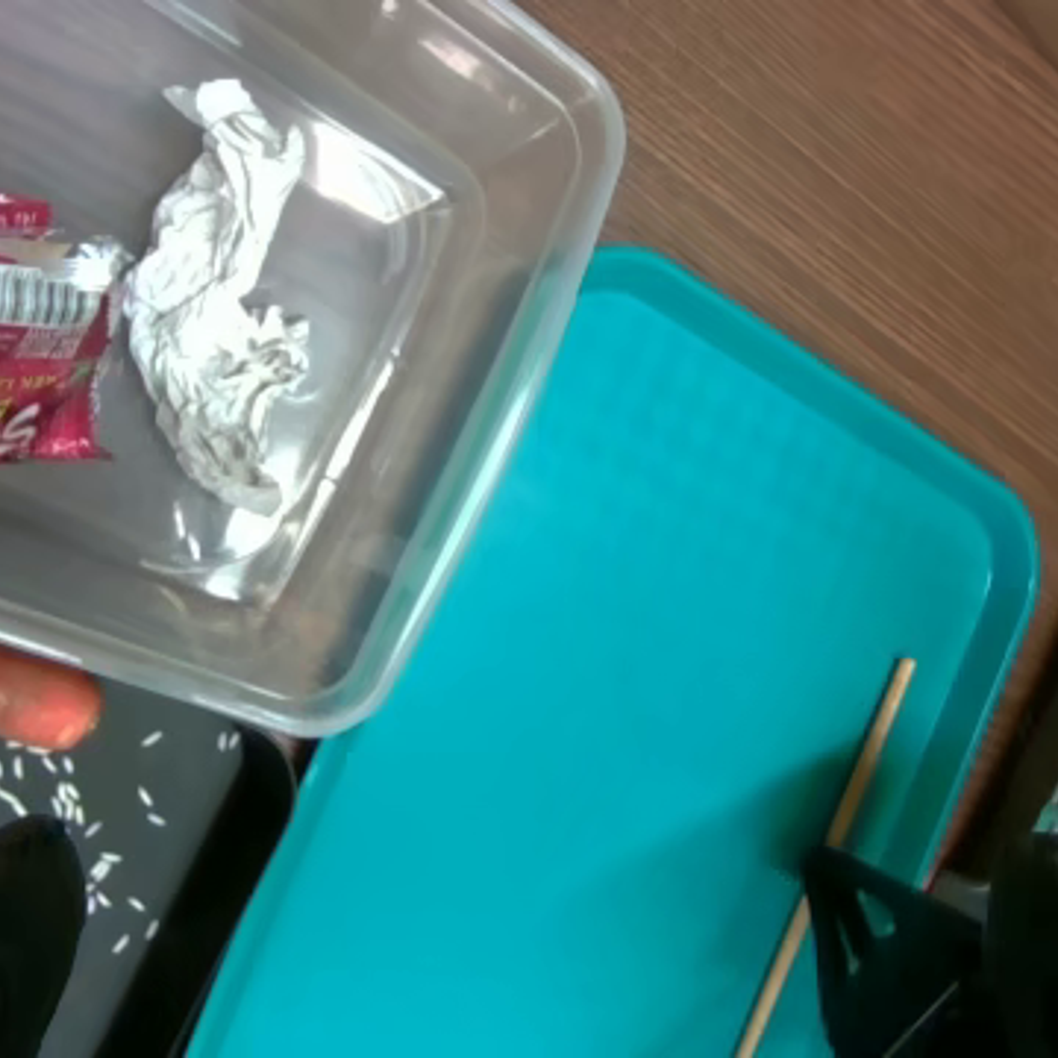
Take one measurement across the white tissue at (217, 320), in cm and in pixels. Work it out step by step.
Real size ≈ 11.8 cm
Opposite edges: (217, 83), (217, 495)
Size in pixels = 495 - 83 = 412 px
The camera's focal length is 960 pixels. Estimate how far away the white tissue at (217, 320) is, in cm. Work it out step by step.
Depth = focal length × real size / size in pixels = 960 × 11.8 / 412 = 27.5 cm
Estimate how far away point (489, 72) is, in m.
0.252
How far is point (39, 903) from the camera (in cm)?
8.8
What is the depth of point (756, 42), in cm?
38.4
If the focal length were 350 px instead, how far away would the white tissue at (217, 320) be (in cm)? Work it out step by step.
Depth = focal length × real size / size in pixels = 350 × 11.8 / 412 = 10.0 cm
